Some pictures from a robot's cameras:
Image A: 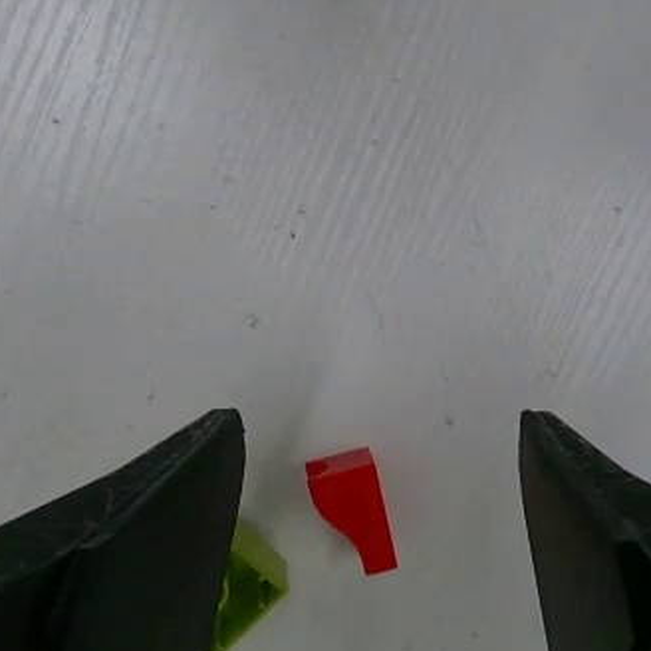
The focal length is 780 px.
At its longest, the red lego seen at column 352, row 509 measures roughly 1.3 in.
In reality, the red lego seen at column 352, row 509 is 0.7 in wide.
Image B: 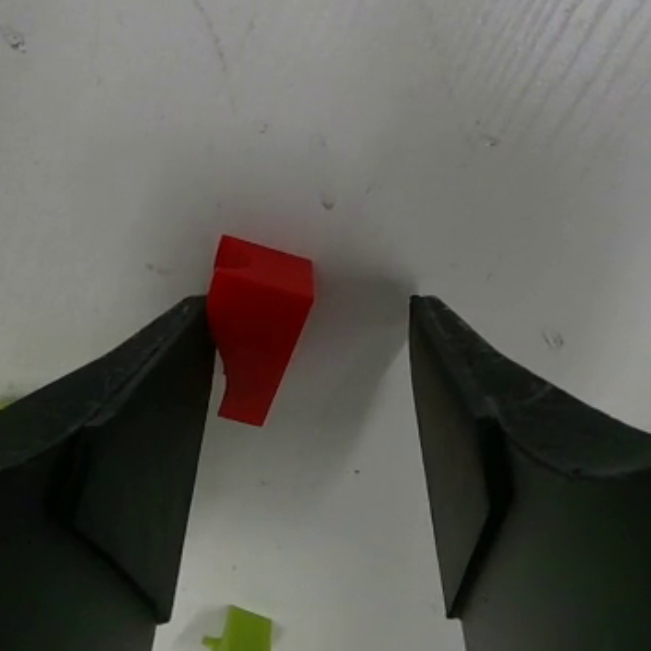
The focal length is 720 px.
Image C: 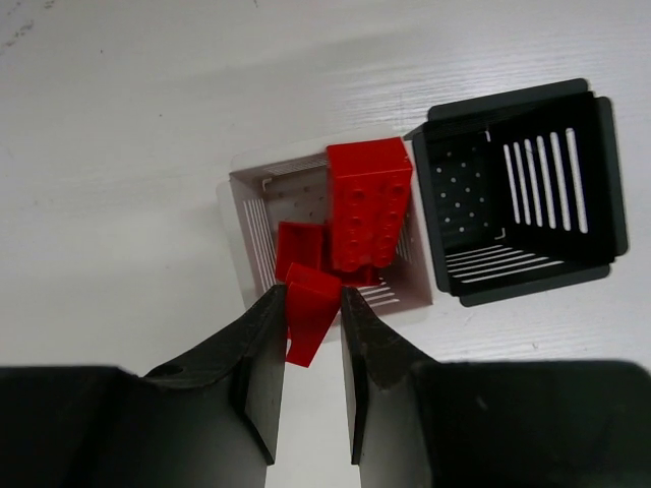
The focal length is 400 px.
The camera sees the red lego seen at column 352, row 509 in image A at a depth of 8.4 in.
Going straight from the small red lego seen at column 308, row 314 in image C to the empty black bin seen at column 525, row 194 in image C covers 6.4 in.
